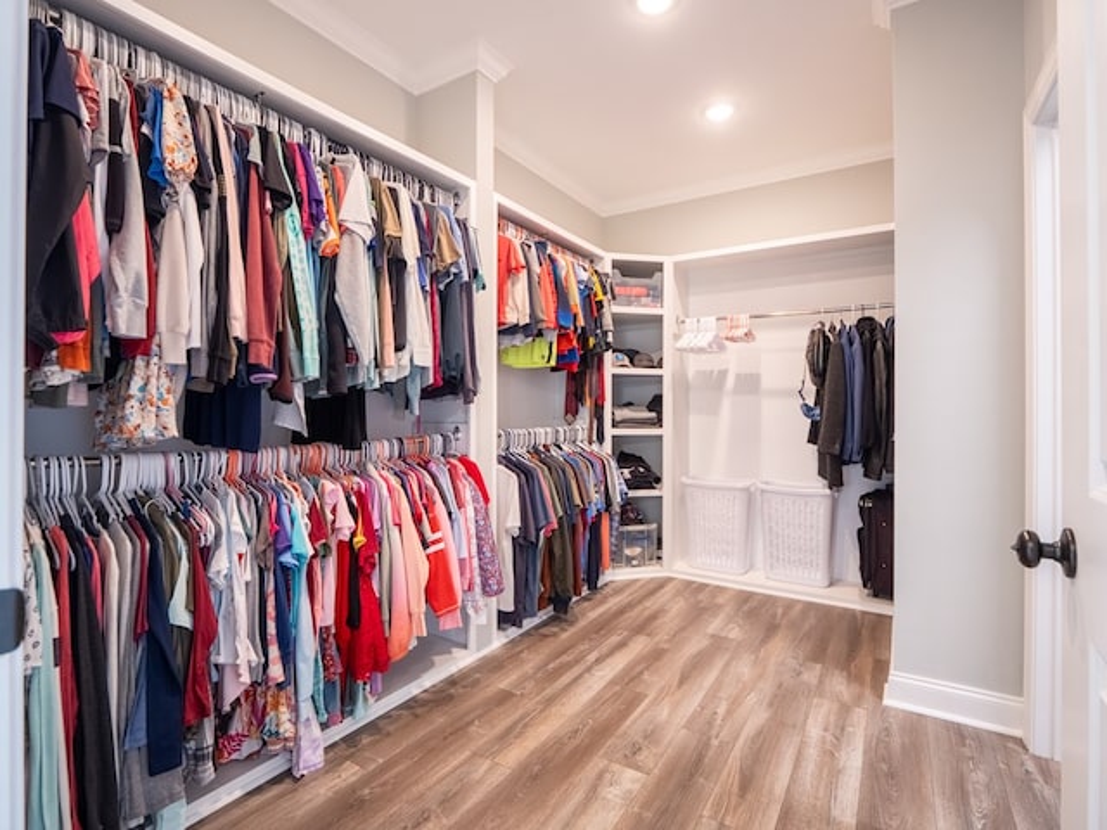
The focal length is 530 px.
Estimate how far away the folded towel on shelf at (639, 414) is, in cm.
367.6
